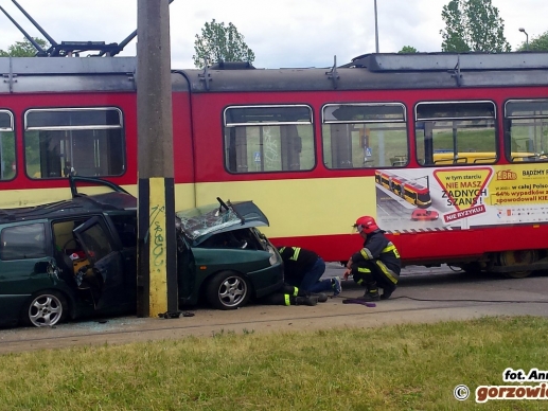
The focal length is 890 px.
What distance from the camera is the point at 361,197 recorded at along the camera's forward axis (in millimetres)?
14003

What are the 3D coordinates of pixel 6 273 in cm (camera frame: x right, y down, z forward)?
(-313, 80, 1046)

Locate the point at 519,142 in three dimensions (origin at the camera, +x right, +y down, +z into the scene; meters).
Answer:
(4.04, -1.04, 14.72)

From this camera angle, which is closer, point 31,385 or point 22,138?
point 31,385

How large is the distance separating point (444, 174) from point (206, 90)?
4.04m

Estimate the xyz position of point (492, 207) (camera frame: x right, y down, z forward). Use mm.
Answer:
(3543, 26, 14543)

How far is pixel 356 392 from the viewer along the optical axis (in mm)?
6384

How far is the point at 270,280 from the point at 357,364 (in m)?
4.76

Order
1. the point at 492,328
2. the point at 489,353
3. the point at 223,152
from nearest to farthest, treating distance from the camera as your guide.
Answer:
the point at 489,353
the point at 492,328
the point at 223,152

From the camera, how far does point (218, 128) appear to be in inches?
532

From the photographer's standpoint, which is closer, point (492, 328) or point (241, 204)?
point (492, 328)

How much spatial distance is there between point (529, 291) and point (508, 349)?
19.2 feet

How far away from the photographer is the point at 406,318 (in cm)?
1050

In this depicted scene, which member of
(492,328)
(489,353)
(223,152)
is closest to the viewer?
(489,353)

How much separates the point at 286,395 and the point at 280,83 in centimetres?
804

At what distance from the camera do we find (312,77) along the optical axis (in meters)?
13.9

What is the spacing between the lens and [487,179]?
14519 mm

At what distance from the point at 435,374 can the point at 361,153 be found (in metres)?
7.47

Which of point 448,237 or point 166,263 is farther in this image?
point 448,237

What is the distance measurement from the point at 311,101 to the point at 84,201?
3988 millimetres

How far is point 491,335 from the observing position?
8508mm

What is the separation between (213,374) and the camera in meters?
7.01

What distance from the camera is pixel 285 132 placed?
1375 cm
